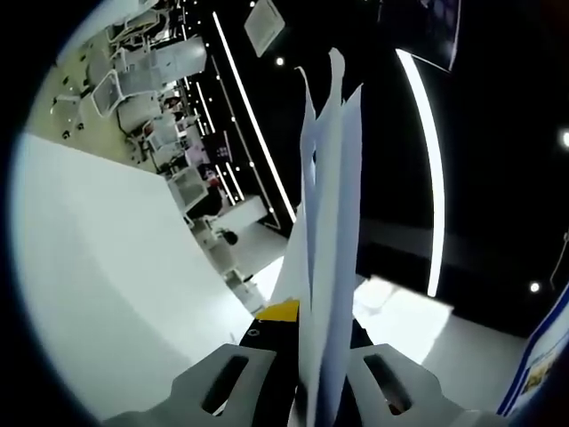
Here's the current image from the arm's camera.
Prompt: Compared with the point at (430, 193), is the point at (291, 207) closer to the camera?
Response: no

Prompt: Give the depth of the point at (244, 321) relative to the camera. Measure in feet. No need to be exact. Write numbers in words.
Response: two feet

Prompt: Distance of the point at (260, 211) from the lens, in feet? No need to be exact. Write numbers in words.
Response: twenty feet

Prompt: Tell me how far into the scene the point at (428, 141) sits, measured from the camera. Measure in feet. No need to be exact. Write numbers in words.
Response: four feet

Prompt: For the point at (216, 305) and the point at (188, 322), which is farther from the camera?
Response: the point at (216, 305)

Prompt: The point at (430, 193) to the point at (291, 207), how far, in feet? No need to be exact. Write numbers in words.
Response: ten feet

